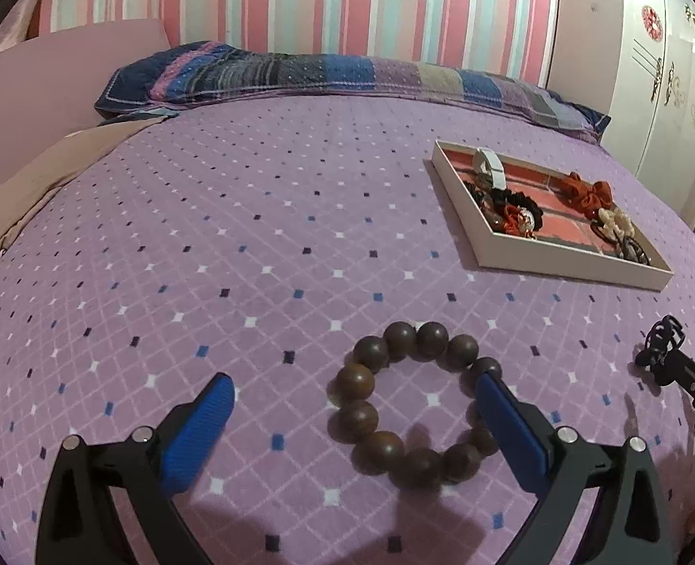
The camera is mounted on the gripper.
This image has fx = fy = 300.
Guess how far the spot at (548, 338) is from the lens. No need to be exact. Don't use digits.
=> Eighteen centimetres.
Guess how far the spot at (356, 342) is from the lens. No need to be exact. Don't use digits.
=> Sixteen centimetres.
Guess how far the spot at (414, 122) is from the lens. No need to be exact. Don't use digits.
=> Sixty centimetres.
Guess how far the spot at (524, 381) is from the lens. No need to be exact. Don't use digits.
=> Fifteen centimetres.
Guess how far the spot at (253, 525) is from the lens. No need to be exact. Don't use digits.
=> Nine centimetres.
Guess how far the spot at (216, 257) is from the lens. No need to be exact. Don't use digits.
=> Twenty-two centimetres.
So how far away from us is the spot at (230, 173) in this picture? No need to be exact. Don't use digits.
=> Thirty-five centimetres.
